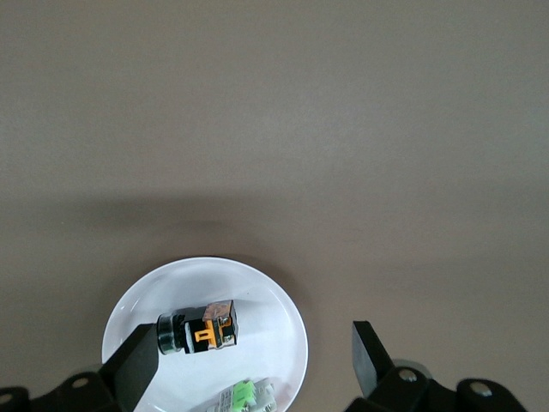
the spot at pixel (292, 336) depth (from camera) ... 12.4 inches
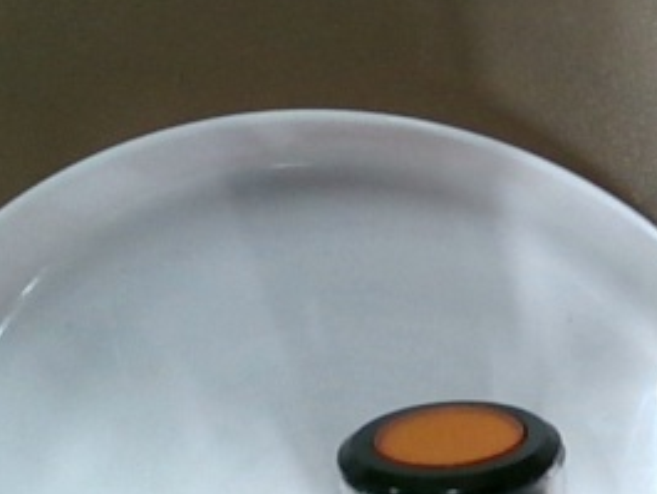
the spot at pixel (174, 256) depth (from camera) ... 7.3 inches
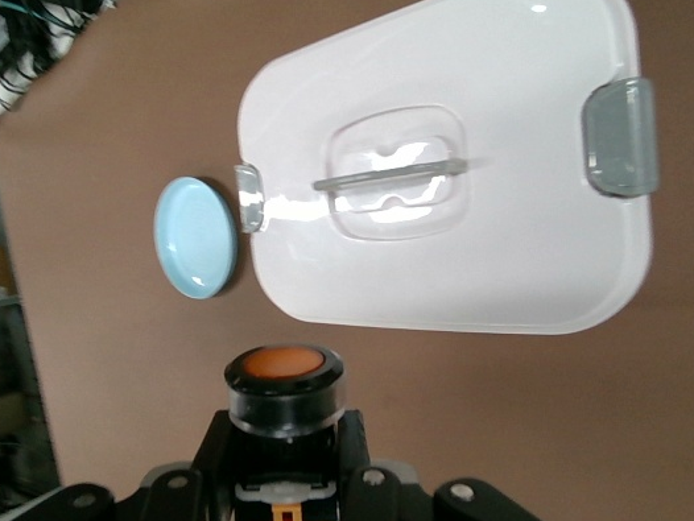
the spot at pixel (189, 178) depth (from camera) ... 29.3 inches
